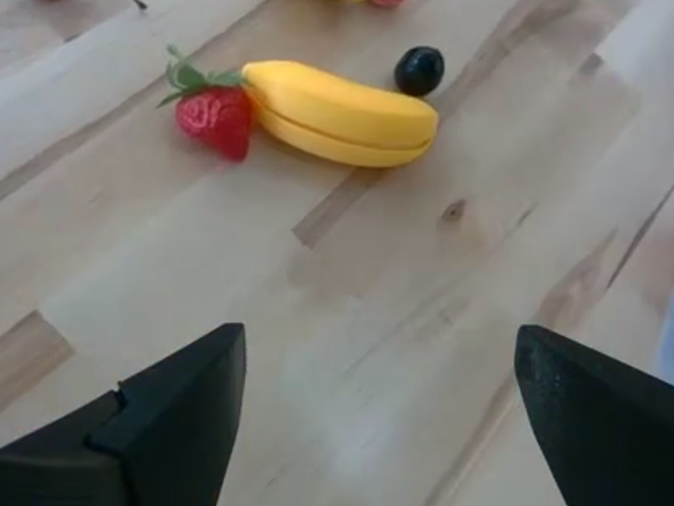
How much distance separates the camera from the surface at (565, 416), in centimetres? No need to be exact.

The camera is 9 cm from the surface at (565, 416).

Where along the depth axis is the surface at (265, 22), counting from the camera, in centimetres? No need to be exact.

About 27 cm from the camera.

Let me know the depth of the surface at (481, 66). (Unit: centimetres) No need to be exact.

Maybe 30 cm.

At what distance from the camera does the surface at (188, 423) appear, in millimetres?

Close to 74 mm.

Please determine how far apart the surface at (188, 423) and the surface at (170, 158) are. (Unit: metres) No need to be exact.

Roughly 0.18 m.

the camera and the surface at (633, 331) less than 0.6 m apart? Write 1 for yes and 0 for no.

1

